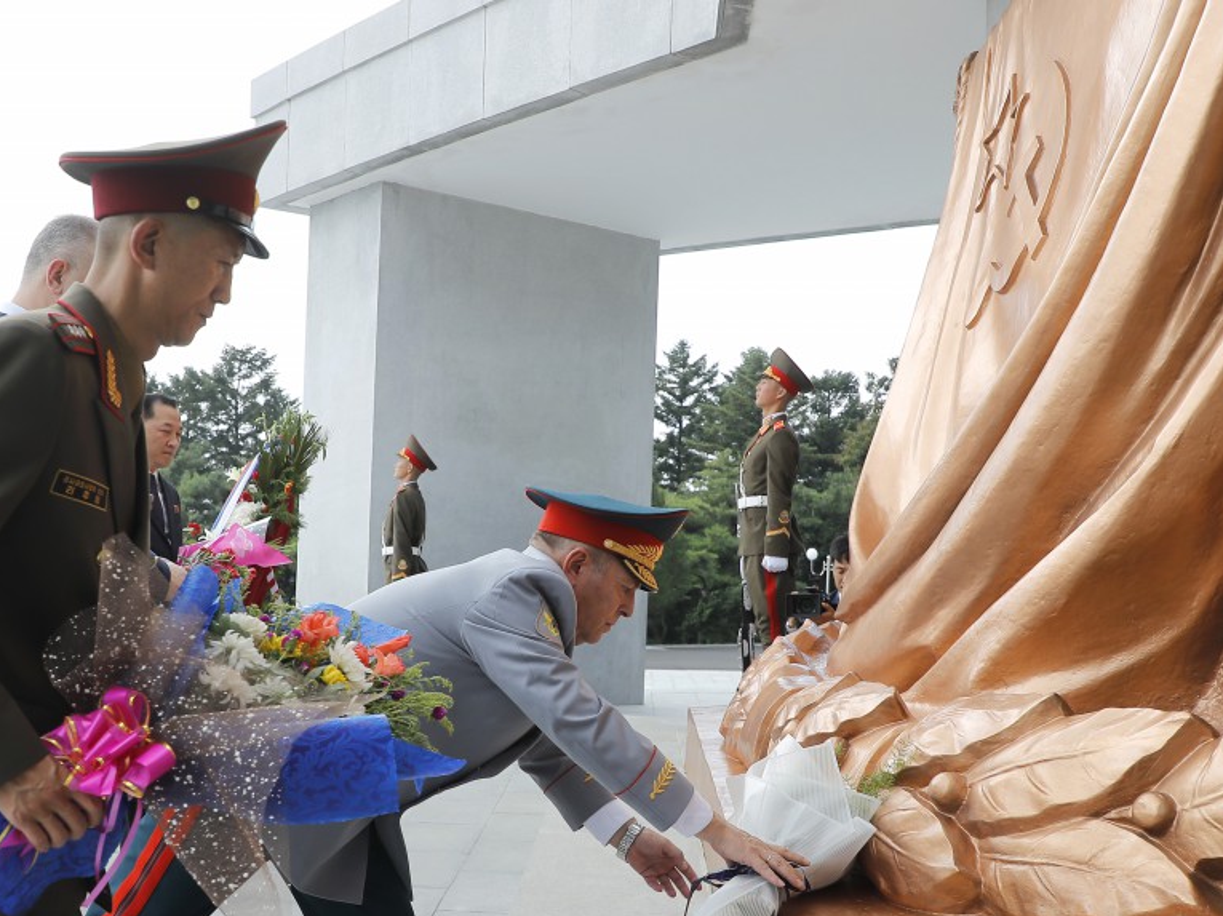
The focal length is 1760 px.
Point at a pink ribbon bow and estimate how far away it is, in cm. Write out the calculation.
Position in the image: (106, 764)
Endpoints: (85, 905), (138, 691)
Apparent span = √((138 - 85)² + (905 - 691)²) = 220 px
Physical span ≈ 28.5 cm
Distance from the camera = focal length · physical span / apparent span = 1760 · 28.5 / 220 = 228.0 cm
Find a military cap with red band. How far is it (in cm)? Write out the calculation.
Position in the image: (183, 178)
Endpoints: (64, 170), (254, 178)
Apparent span = √((254 - 64)² + (178 - 170)²) = 190 px
Physical span ≈ 26.5 cm
Distance from the camera = focal length · physical span / apparent span = 1760 · 26.5 / 190 = 245.5 cm
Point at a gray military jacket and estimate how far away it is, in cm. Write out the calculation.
Position in the image: (496, 713)
Endpoints: (291, 880), (576, 621)
Apparent span = √((576 - 291)² + (880 - 621)²) = 385 px
Physical span ≈ 68.5 cm
Distance from the camera = focal length · physical span / apparent span = 1760 · 68.5 / 385 = 313.1 cm
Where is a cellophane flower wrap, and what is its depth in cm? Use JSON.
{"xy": [777, 817], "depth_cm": 301.6}
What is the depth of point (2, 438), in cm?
225.3
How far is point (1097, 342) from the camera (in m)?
3.349
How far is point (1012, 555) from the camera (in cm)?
351.6
